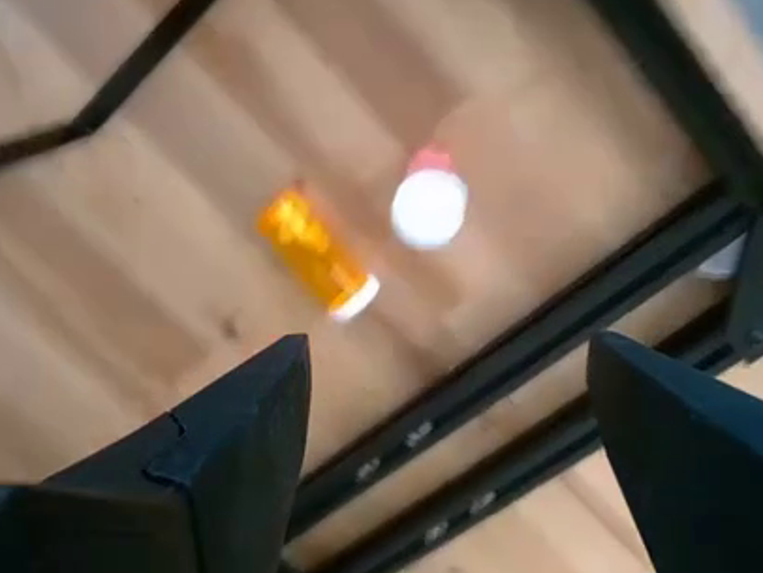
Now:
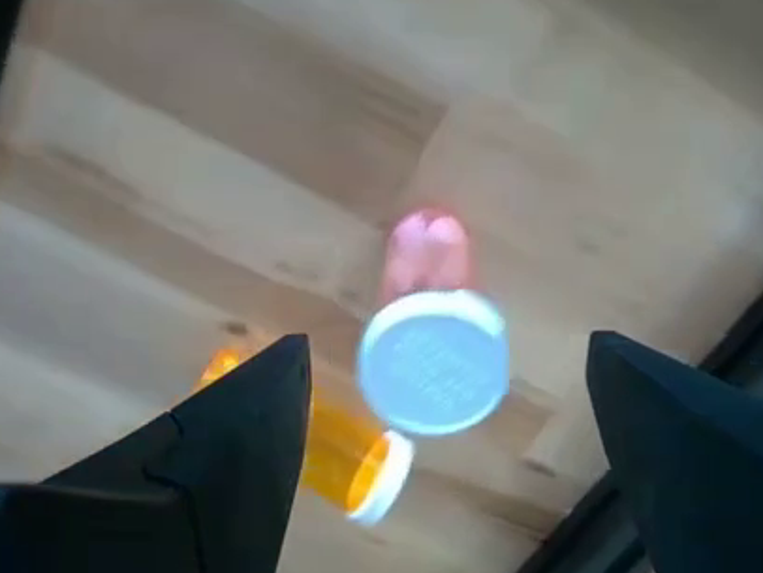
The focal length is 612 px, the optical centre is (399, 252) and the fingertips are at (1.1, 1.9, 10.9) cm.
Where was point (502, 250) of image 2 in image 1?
[472, 184]
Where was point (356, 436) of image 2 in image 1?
[347, 270]
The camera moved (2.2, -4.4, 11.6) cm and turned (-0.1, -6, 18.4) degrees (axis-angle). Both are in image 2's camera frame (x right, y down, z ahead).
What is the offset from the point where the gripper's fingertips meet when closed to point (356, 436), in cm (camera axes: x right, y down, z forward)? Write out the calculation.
Match in image 1: (347, 270)
Lens distortion: small
Corrected for the turn = (347, 270) rotated by (0.1, 6, -18.4) degrees = (418, 274)
Shift in y = 274 - 436 = -162 px
Pixels from centre = 274 - 252 = 22 px
Depth = (focal length * move down - pixels from centre * move ahead) / shift = (612 * (-4.4) - 22 * 11.6) / (-162) = (-2692.8 - 255.2) / (-162) = -2948 / (-162) = 18.2 cm
Right of the camera = (x - centre x) * depth / focal length = (356 - 399) * 18.2 / 612 = -1.3 cm
Down from the camera = (y - centre y) * depth / focal length = (436 - 252) * 18.2 / 612 = 5.5 cm
Offset = (right, down, depth) - fingertips = (-1.3, 5.5, 18.2) - (1.1, 1.9, 10.9) = (-2.4, 3.6, 7.3) cm
Would the fingertips close on that exact spot? no
